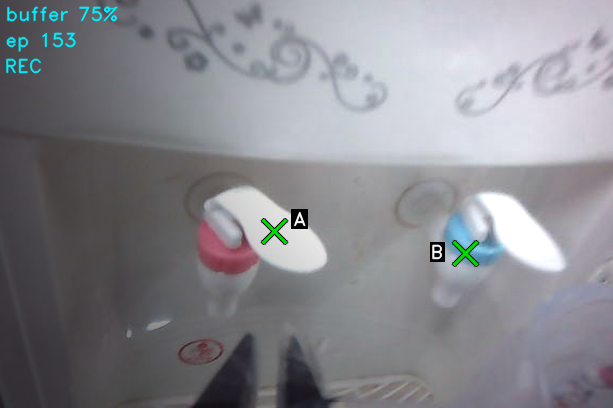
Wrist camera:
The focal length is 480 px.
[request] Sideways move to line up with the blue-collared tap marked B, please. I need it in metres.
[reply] My estimate is 0.071 m to the right.
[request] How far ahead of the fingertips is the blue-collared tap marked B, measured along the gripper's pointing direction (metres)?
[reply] Looks like 0.093 m.
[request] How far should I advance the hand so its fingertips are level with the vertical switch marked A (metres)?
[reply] Looks like 0.059 m.
